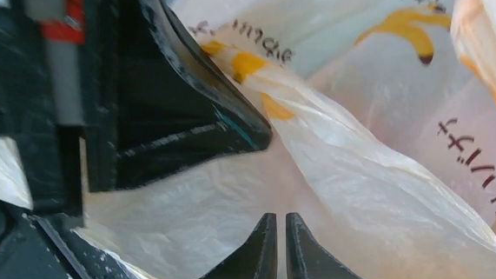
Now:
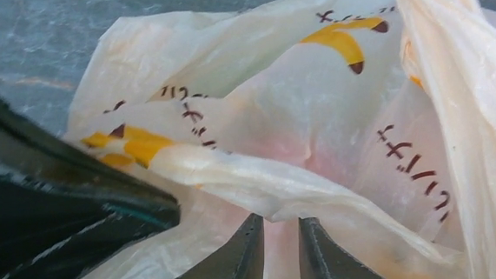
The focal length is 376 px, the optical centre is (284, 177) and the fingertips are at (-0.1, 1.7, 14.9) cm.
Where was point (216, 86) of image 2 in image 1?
[289, 37]
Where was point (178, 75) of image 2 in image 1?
[254, 13]
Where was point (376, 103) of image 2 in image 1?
[440, 96]
